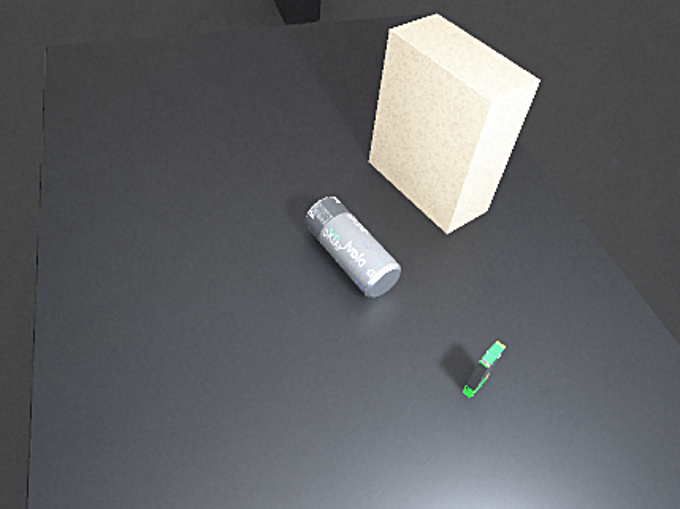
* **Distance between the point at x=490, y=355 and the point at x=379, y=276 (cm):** 15.0
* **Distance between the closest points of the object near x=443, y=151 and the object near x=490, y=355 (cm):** 20.1
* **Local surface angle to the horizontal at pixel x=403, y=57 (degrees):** 90
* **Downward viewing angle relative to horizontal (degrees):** 51
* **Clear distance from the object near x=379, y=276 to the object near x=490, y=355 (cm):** 13.7
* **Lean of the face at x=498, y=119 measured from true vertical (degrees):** 0
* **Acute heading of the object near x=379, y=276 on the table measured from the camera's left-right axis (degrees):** 54
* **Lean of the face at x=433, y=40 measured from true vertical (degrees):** 90
